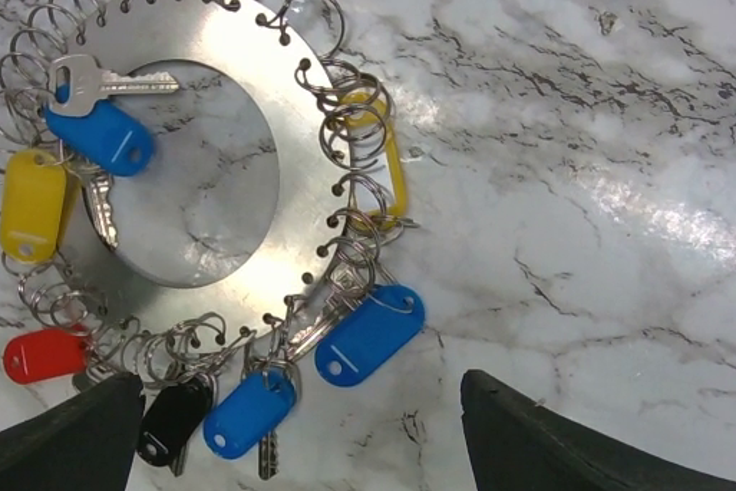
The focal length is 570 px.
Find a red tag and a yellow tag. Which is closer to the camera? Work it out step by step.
Red tag: at (48, 353), depth ≈ 24.8 cm
Yellow tag: at (35, 177), depth ≈ 22.1 cm
Depths: 22.1 < 24.8
Closer to the camera: yellow tag
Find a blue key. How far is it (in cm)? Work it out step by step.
Location: (108, 135)
Edge pixels: (84, 155), (116, 107)
Size in pixels = √((116 - 84)² + (155 - 107)²) = 58 px
Physical size ≈ 2.2 cm
Distance from the camera = focal length · physical size / size in pixels = 570 · 2.2 / 58 = 21.6 cm
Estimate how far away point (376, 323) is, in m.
0.21
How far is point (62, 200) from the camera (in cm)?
22.8
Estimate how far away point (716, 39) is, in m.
0.17
